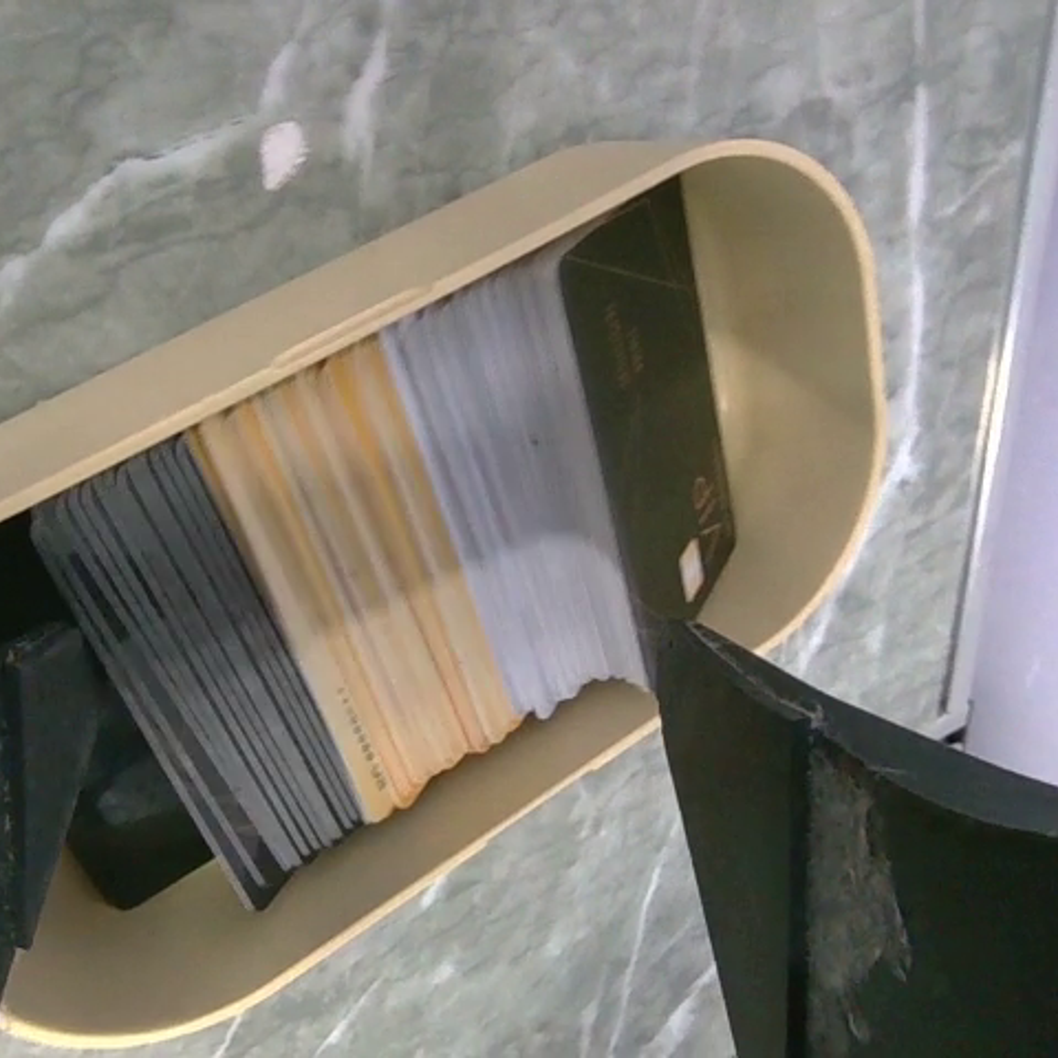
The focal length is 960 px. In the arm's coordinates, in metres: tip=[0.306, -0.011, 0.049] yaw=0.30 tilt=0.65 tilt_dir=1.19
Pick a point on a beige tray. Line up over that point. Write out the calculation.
Beige tray: pixel (139, 975)
Spot straight below the gripper: (334, 597)
Error right in the picture: about -0.041 m
Error up in the picture: about -0.062 m
Picture right, in the arm's axes = (cos(yaw), sin(yaw)) = (cos(0.30), sin(0.30)) = (0.955, 0.296)
Picture up, in the arm's axes = (-sin(yaw), cos(yaw)) = (-0.296, 0.955)
Move = error right * picture right + error up * picture up = -0.041 * (0.955, 0.296) + (-0.062) * (-0.296, 0.955) = (-0.021, -0.071) m
New position = tip + move = (0.306, -0.011) + (-0.021, -0.071) = (0.285, -0.082) m
Distance to move = sqrt((-0.021)^2 + (-0.071)^2) = 0.074 m
Lined up already (within 0.02 m)? 0.074 >= 0.02, so no
